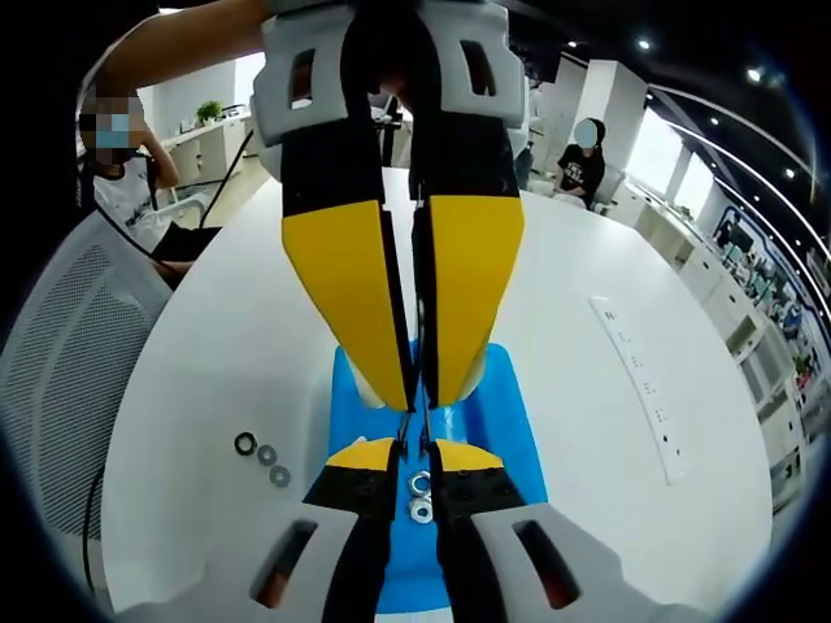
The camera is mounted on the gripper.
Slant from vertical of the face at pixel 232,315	90 deg
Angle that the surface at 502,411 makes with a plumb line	7 deg
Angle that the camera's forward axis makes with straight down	45 deg
